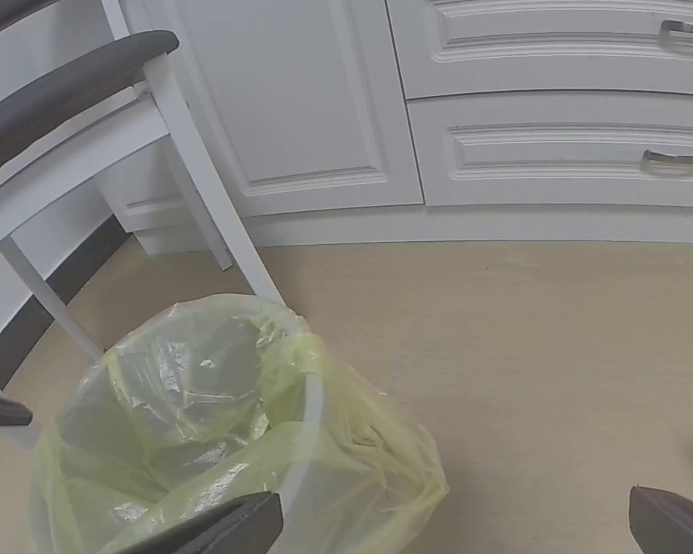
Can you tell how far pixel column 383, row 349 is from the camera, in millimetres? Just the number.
532
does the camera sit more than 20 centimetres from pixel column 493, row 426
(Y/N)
Y
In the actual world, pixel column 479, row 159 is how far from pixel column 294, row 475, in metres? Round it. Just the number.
0.52
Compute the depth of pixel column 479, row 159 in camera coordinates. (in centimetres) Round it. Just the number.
54
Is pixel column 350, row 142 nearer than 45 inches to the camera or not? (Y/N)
Y
